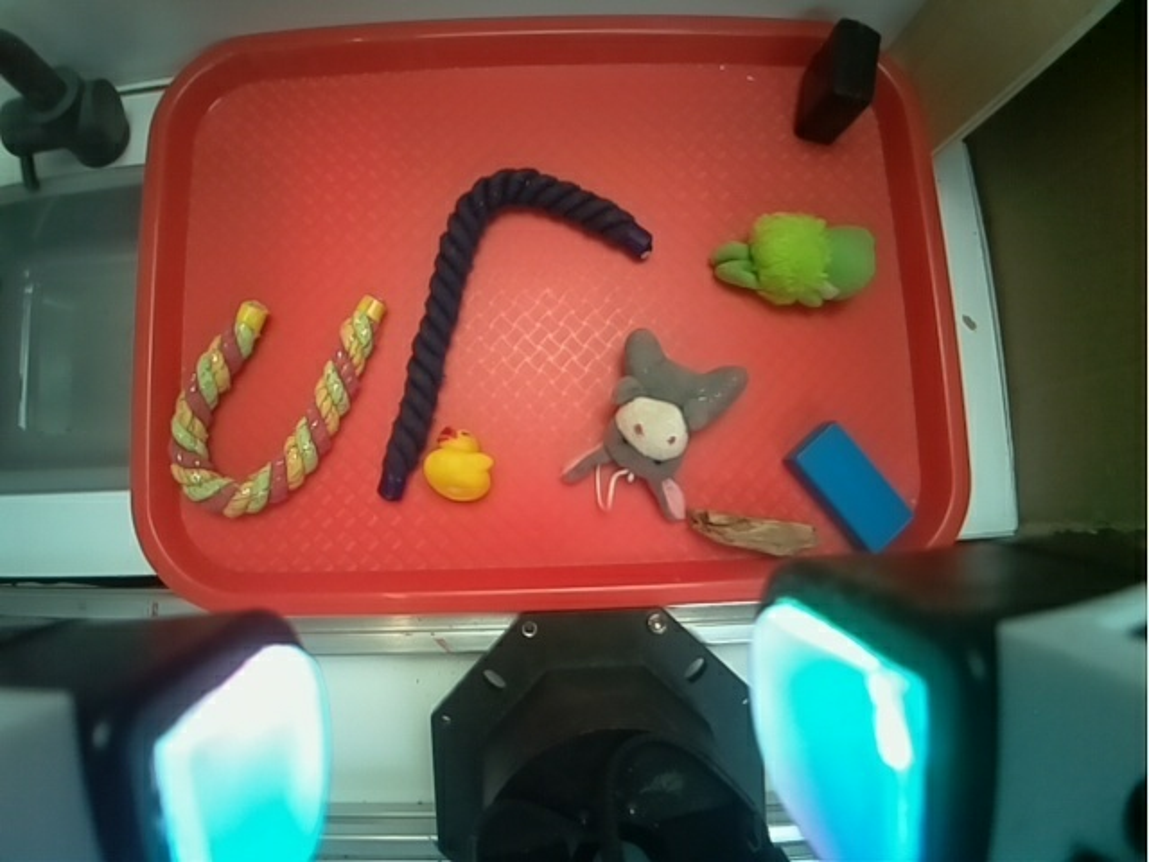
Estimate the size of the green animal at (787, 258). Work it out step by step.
True size ≈ 8.0 cm
Endpoints: (713, 254), (874, 264)
Size in the image = √((874 − 713)² + (264 − 254)²) = 161 px
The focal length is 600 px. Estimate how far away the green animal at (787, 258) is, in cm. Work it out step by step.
Depth = focal length × true size ÷ size in the image = 600 × 8.0 ÷ 161 = 29.8 cm
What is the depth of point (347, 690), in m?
0.286
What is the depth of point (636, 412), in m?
0.277
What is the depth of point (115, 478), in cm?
29.6
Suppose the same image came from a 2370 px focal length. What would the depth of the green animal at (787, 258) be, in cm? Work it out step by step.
Depth = focal length × true size ÷ size in the image = 2370 × 8.0 ÷ 161 = 117.8 cm
